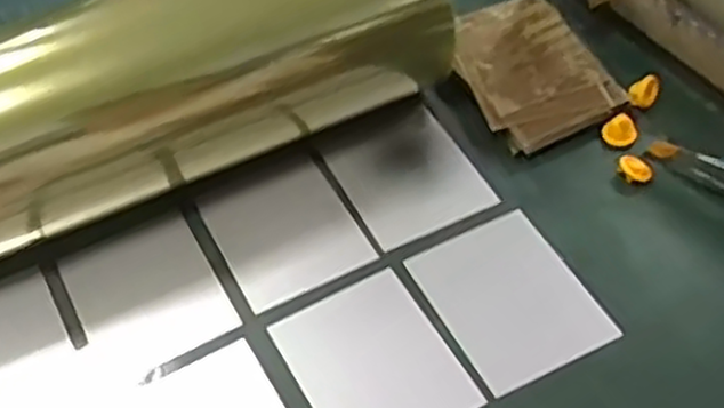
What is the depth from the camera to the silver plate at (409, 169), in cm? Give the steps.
Opposite edges: (372, 118), (443, 228)
Physical span across the line of sight: about 8.3 cm
Apparent span = sqrt((443 - 372)^2 + (228 - 118)^2) = 131 px
Focal length: about 850 px
Distance from the camera = focal length * physical span / apparent span = 850 * 8.3 / 131 = 53.9 cm
